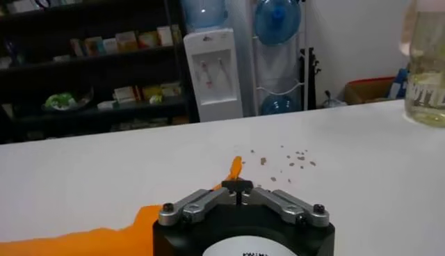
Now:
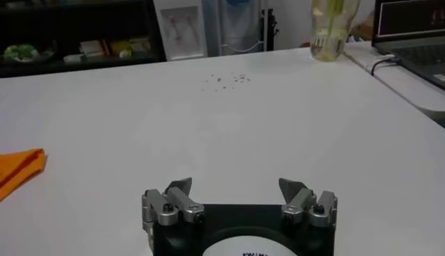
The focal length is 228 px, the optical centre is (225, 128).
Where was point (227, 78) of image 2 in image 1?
[275, 157]
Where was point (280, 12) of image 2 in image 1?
[319, 50]
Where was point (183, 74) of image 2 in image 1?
[208, 148]
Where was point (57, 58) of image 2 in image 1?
[92, 104]
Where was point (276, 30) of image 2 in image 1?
[317, 69]
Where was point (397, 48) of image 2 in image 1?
out of view
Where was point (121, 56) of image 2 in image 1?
[151, 102]
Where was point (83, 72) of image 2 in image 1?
[83, 138]
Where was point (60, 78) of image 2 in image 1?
[53, 147]
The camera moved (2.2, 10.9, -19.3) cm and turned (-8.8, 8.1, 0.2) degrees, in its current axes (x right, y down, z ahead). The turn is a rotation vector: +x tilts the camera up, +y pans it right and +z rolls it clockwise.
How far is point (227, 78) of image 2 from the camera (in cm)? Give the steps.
Same point in image 1: (275, 157)
Lens distortion: small
Corrected for the turn = (275, 157) rotated by (8.8, -8.1, -0.2) degrees = (242, 121)
Parallax in y = 121 - 78 = 43 px
Pixels from centre = 121 - 128 = -7 px
Depth = (focal length * move down - pixels from centre * move ahead) / parallax = (228 * 10.9 - (-7) * (-19.3)) / 43 = (2485.2 - 135.1) / 43 = 2350.1 / 43 = 54.7 cm
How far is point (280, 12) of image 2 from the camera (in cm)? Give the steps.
Same point in image 1: (319, 50)
Lens distortion: small
Corrected for the turn = (319, 50) rotated by (8.8, -8.1, -0.2) degrees = (288, 13)
Parallax in x = 288 - 280 = 8 px, too small to triangulate
Depth by eye ≈ 185.9 cm
